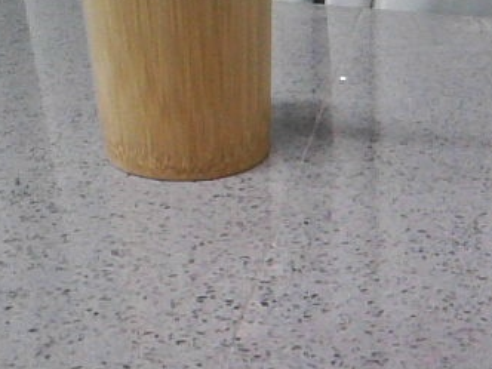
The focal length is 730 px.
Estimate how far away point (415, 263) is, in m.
0.282
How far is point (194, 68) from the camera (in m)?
0.304
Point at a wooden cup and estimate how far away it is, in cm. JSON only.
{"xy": [174, 30], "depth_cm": 29.4}
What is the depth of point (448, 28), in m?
0.597
